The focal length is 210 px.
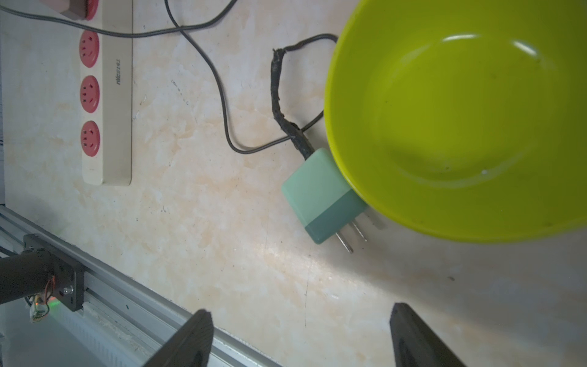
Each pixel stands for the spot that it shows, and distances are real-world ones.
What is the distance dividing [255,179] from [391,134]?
0.108 m

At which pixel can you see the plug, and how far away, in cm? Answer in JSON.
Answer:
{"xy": [320, 193], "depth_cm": 12.7}

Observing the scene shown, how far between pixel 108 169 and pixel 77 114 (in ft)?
0.488

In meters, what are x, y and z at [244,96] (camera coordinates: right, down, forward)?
(-0.039, -0.079, 0.175)

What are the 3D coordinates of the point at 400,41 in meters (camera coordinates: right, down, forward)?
(0.055, -0.073, 0.103)

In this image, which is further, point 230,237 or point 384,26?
point 230,237

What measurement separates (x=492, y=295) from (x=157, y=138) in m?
0.303

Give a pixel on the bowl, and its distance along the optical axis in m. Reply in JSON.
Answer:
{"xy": [444, 127], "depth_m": 0.112}

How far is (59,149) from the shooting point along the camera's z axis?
32.5 centimetres

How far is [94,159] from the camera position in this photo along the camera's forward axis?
231 millimetres

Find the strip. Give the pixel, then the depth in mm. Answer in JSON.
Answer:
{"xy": [114, 142], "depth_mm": 231}

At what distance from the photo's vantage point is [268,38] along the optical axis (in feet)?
0.532

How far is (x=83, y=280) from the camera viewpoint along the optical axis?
311 millimetres

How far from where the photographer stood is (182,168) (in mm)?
213

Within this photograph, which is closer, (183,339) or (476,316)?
(183,339)

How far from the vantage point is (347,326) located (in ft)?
0.495

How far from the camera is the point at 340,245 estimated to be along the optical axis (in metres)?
0.149

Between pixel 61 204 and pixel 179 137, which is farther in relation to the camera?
pixel 61 204

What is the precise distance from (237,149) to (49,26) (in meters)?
0.399

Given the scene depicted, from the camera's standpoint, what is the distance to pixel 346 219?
0.400ft
